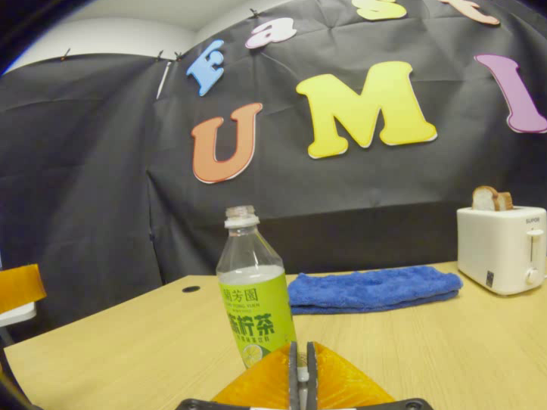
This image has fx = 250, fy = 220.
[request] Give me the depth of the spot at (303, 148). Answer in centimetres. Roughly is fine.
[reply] 68 centimetres
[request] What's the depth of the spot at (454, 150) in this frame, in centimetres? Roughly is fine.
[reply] 46 centimetres
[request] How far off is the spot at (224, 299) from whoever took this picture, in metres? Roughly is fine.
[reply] 0.19 metres
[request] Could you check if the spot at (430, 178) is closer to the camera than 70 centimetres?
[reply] yes
